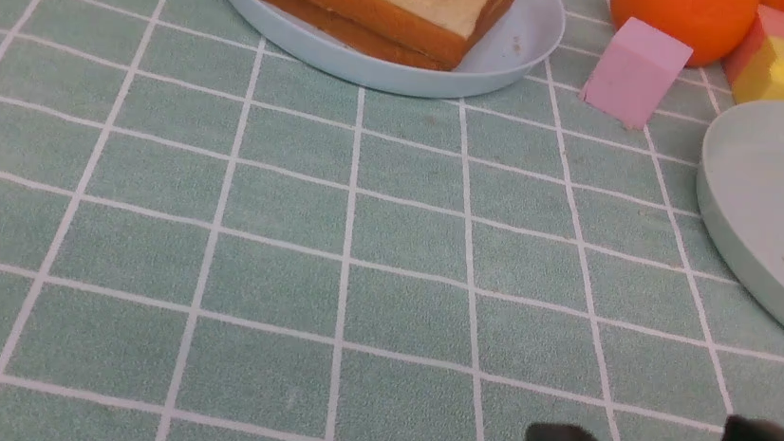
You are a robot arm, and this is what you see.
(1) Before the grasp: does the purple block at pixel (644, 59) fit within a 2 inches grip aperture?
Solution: Yes.
